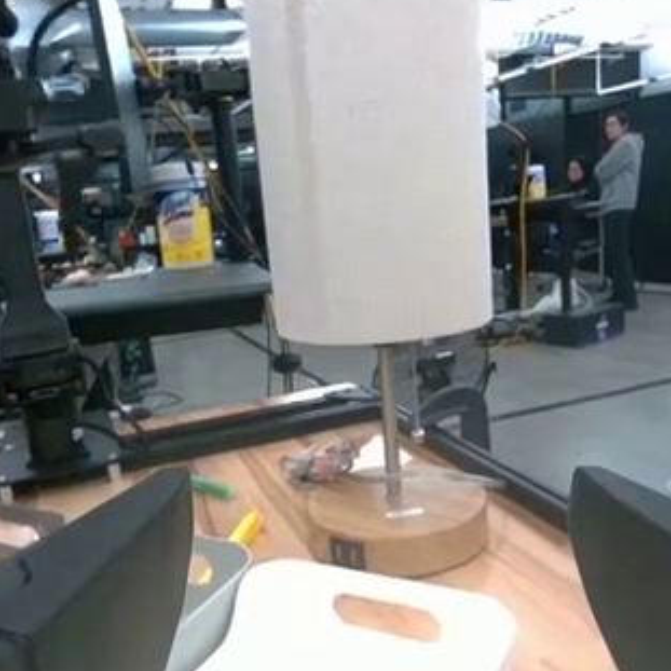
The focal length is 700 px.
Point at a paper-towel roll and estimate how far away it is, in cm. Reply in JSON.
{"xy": [365, 67], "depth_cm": 38.9}
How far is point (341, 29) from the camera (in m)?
0.383
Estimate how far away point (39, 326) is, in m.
0.695
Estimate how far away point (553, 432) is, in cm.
328.6
